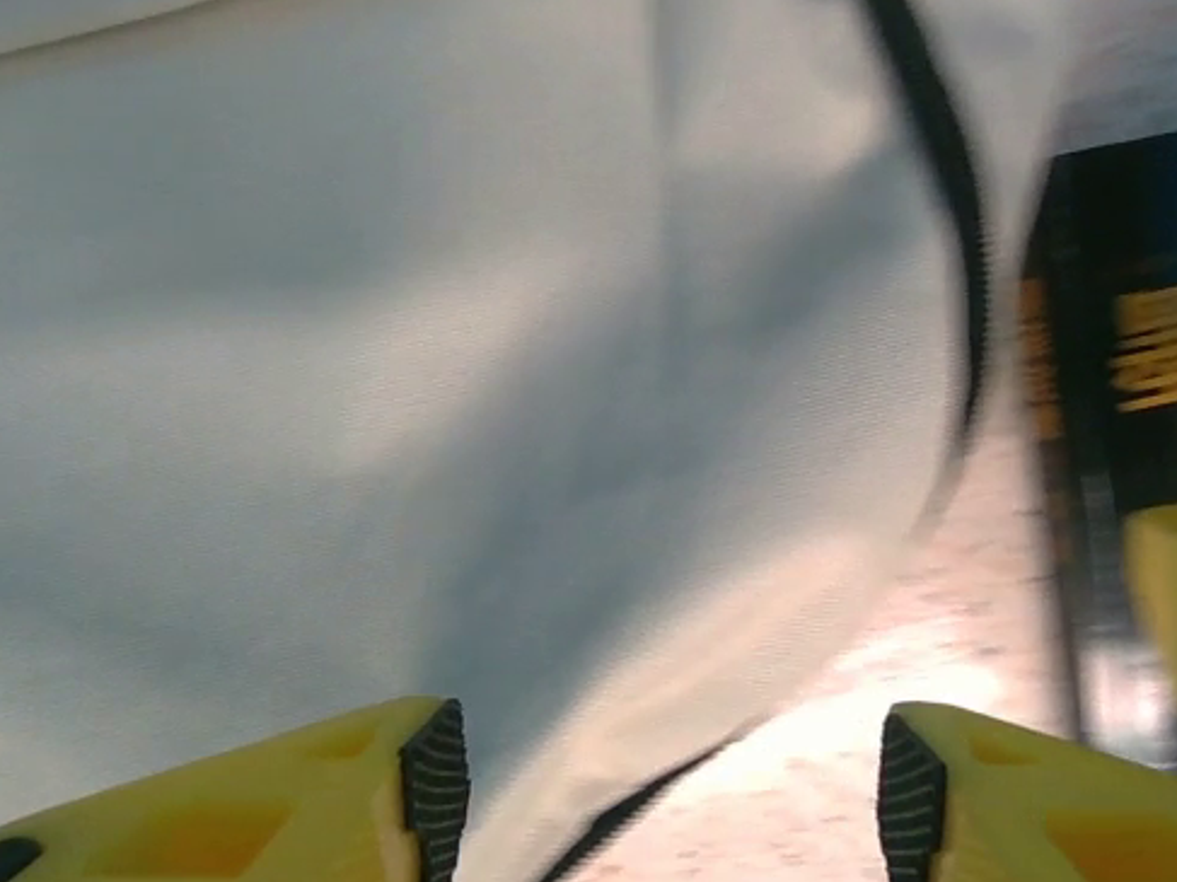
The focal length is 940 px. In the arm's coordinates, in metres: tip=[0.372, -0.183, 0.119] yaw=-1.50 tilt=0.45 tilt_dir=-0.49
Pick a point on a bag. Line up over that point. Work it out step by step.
Bag: pixel (448, 247)
Where the gripper would land: (570, 570)
Error right in the image ≈ -0.019 m
Error up in the image ≈ 0.054 m
Image right, in the arm's axes = (cos(yaw), sin(yaw)) = (cos(-1.50), sin(-1.50)) = (0.071, -0.997)
Image up, in the arm's axes = (-sin(yaw), cos(yaw)) = (0.997, 0.071)
Move = error right × image right + error up × image up = -0.019 × (0.071, -0.997) + 0.054 × (0.997, 0.071) = (0.052, 0.023) m
Goal = tip + move = (0.372, -0.183) + (0.052, 0.023) = (0.424, -0.160) m
Distance to move = √(0.052² + 0.023²) = 0.057 m
Lined up before moving (within 0.02 m)? 0.057 ≥ 0.02, so no
